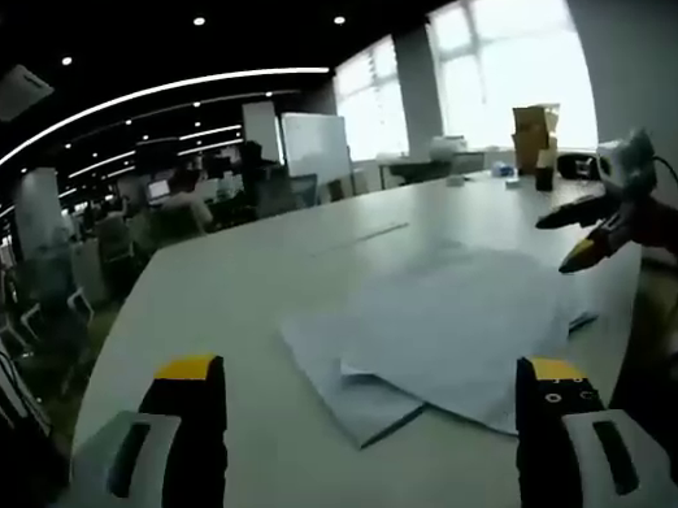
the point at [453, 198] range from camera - 967 millimetres
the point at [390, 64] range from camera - 3112 millimetres
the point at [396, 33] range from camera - 2685 millimetres
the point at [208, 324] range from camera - 378 millimetres
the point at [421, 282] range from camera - 400 millimetres
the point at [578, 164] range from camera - 913 millimetres
